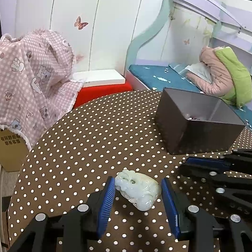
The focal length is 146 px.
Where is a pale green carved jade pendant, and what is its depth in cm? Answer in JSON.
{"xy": [138, 190], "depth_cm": 11.5}
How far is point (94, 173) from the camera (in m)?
0.174
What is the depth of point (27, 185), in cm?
13.9
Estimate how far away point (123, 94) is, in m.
0.327
